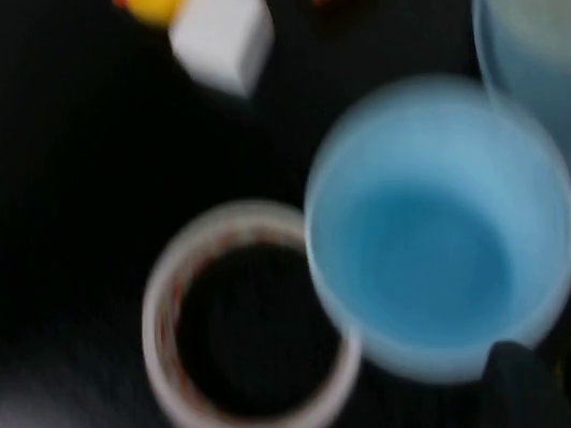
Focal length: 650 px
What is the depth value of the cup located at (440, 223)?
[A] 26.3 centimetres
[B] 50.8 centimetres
[A]
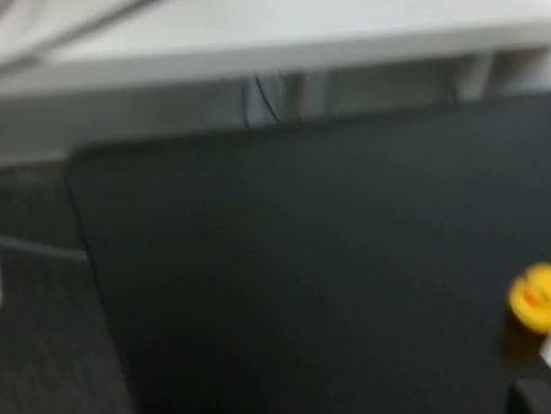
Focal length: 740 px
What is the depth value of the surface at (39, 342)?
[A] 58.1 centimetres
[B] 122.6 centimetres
[B]
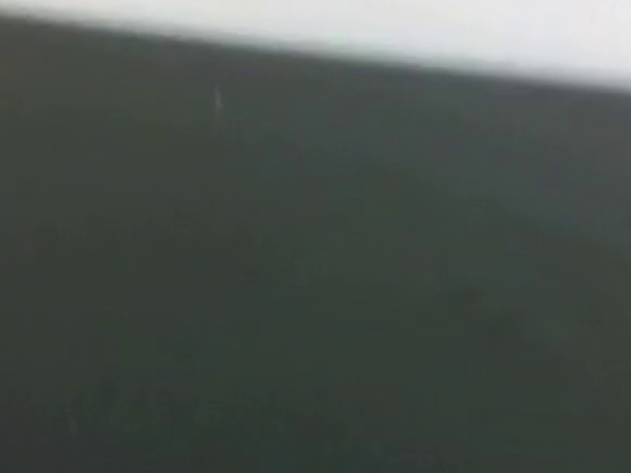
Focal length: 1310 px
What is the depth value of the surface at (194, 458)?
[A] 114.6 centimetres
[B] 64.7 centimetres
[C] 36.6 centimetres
[C]
